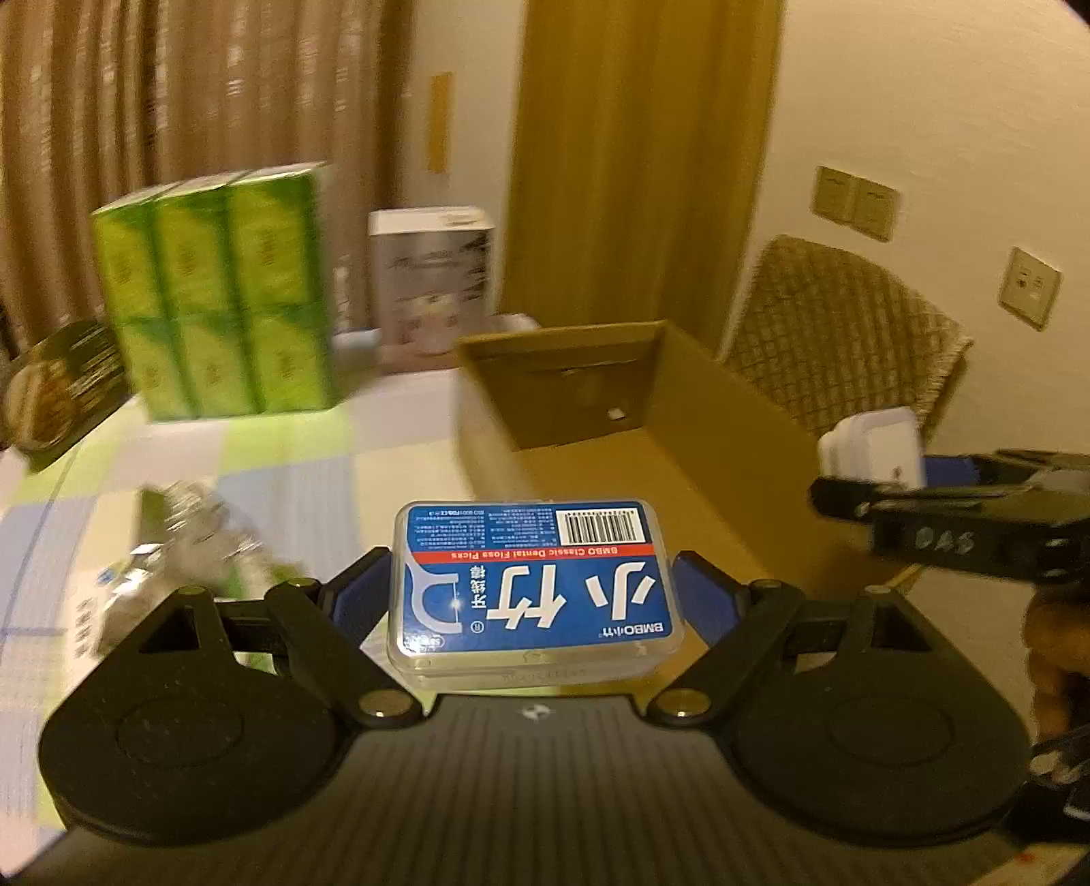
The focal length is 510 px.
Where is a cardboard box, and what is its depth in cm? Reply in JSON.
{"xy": [429, 256], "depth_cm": 53.2}
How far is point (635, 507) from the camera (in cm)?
15.5
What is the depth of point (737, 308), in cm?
95.2
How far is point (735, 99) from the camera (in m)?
0.704
